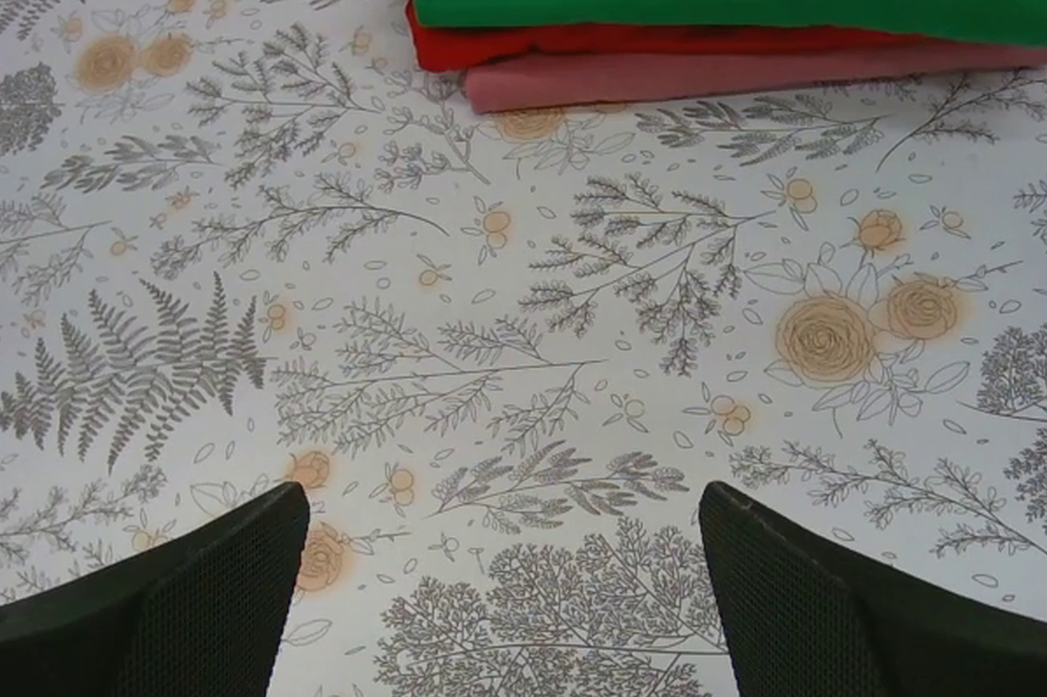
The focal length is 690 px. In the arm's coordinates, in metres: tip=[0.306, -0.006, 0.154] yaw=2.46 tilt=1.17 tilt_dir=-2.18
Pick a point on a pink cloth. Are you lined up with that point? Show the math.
Pink cloth: pixel (529, 79)
Where the gripper would land if lowered vertically: (567, 556)
Error right in the image ~ -0.010 m
Error up in the image ~ 0.219 m
Image right, in the arm's axes = (cos(yaw), sin(yaw)) = (cos(2.46), sin(2.46)) = (-0.777, 0.630)
Image up, in the arm's axes = (-sin(yaw), cos(yaw)) = (-0.630, -0.777)
Move = error right * image right + error up * image up = -0.010 * (-0.777, 0.630) + 0.219 * (-0.630, -0.777) = (-0.130, -0.176) m
Goal = tip + move = (0.306, -0.006) + (-0.130, -0.176) = (0.176, -0.182) m
Distance to move = sqrt((-0.130)**2 + (-0.176)**2) = 0.219 m
Lined up (within 0.02 m)? 0.219 >= 0.02, so no
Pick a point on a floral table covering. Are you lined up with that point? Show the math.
Floral table covering: pixel (249, 254)
Where the gripper would land if lowered vertically: (567, 556)
Error right in the image ~ -0.158 m
Error up in the image ~ 0.152 m
Image right, in the arm's axes = (cos(yaw), sin(yaw)) = (cos(2.46), sin(2.46)) = (-0.777, 0.630)
Image up, in the arm's axes = (-sin(yaw), cos(yaw)) = (-0.630, -0.777)
Move = error right * image right + error up * image up = -0.158 * (-0.777, 0.630) + 0.152 * (-0.630, -0.777) = (0.027, -0.218) m
Goal = tip + move = (0.306, -0.006) + (0.027, -0.218) = (0.333, -0.224) m
Distance to move = sqrt(0.027**2 + (-0.218)**2) = 0.220 m
Lined up (within 0.02 m)? 0.220 >= 0.02, so no
